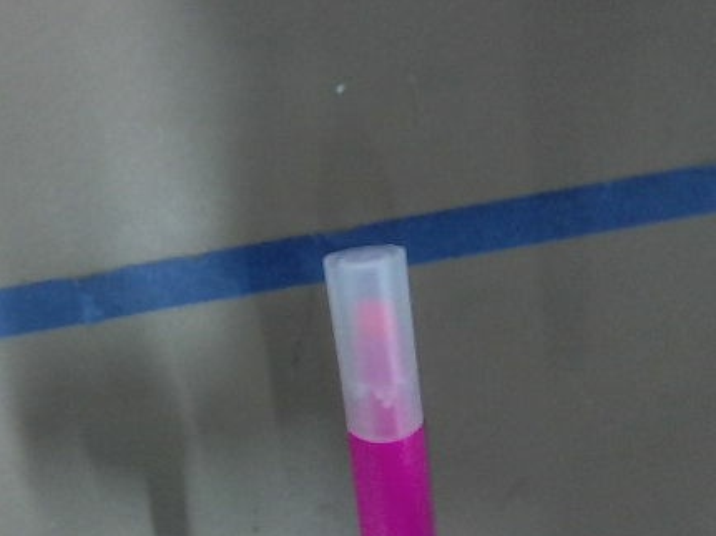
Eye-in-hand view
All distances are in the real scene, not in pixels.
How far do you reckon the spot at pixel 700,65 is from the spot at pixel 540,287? Approx. 0.052 m.
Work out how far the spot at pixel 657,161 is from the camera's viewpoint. Approx. 0.155 m.
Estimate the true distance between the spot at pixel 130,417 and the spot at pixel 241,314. Approx. 0.032 m.
